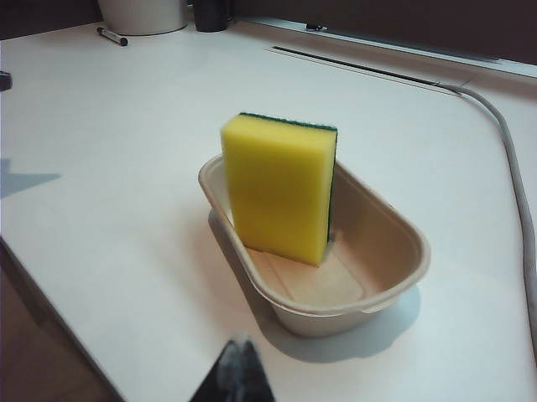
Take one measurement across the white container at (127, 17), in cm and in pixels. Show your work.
True size: about 18.3 cm
Edges: (103, 17), (185, 17)
Size in the image = 185 - 103 = 82 px
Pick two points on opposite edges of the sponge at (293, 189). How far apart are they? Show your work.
True size: about 7.2 cm
Edges: (227, 184), (330, 193)
Size in the image = sqrt((330 - 227)^2 + (193 - 184)^2) = 103 px
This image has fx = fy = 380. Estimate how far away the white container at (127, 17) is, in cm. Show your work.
Depth = focal length * true size / size in the image = 380 * 18.3 / 82 = 84.8 cm
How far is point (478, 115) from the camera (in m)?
0.50
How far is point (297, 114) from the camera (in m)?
0.52
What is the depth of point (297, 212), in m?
0.26
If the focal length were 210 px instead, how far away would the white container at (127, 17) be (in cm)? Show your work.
Depth = focal length * true size / size in the image = 210 * 18.3 / 82 = 46.9 cm
